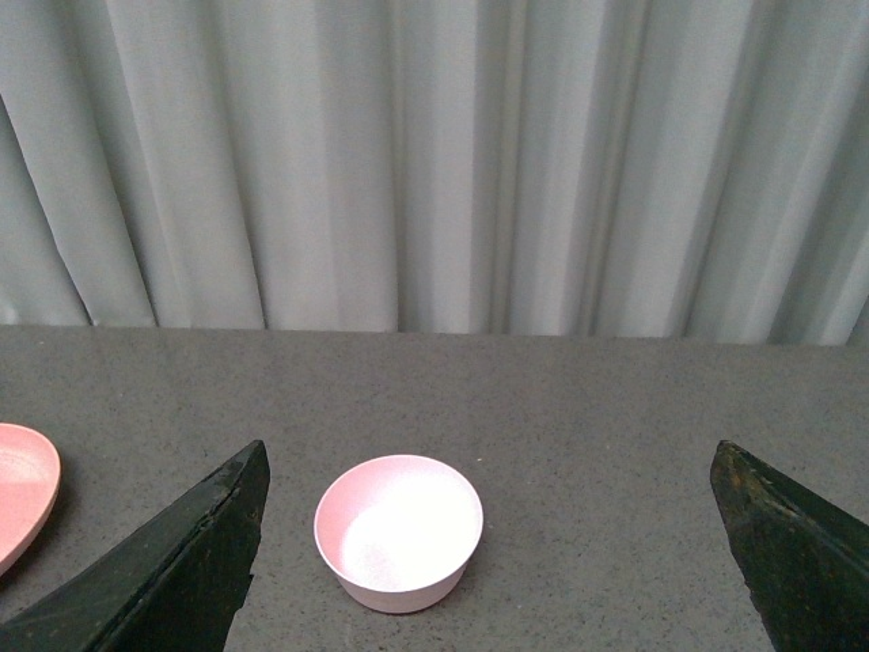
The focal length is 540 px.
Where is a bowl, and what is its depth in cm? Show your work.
Position in the image: (398, 533)
Edges: (343, 585), (457, 471)
Apparent size = sqrt((457 - 343)**2 + (585 - 471)**2) = 161 px
Physical size ~ 12.2 cm
Depth = focal length * physical size / apparent size = 540 * 12.2 / 161 = 40.9 cm
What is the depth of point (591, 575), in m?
0.406
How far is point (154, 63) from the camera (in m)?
0.525
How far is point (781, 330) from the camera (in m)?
0.736
